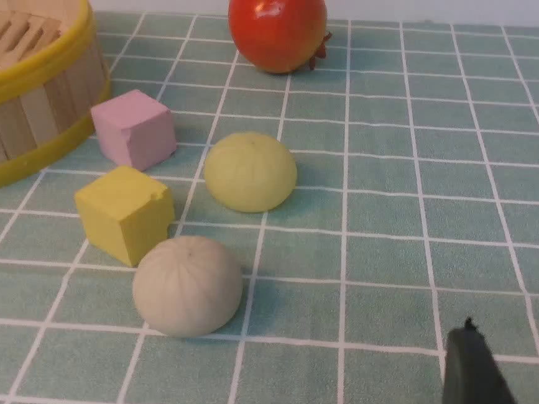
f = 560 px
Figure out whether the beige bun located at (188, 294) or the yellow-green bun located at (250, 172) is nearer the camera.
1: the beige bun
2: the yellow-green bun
1
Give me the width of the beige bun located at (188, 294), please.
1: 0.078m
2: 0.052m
2
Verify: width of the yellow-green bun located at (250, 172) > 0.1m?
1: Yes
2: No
2
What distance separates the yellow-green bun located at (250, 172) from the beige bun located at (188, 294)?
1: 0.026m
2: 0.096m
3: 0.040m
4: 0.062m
2
